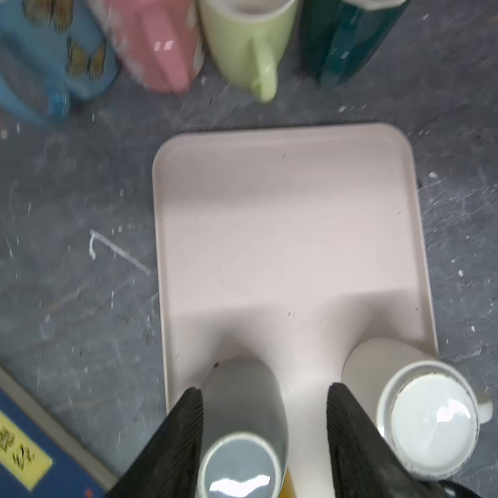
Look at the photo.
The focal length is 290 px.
Where's the beige tray seen at (292, 263) relative to the claw, left or right? Answer: right
how far left or right do the fingers have to go to be in line with the pale green mug seen at (246, 27) Answer: 0.013 metres left
Looking at this frame, how far are the fingertips from the blue mug seen at (50, 34)? Answer: 0.284 metres
Would you say the end effector should go up or down, in its camera view, to point directly at the pale green mug seen at (246, 27)? Answer: up
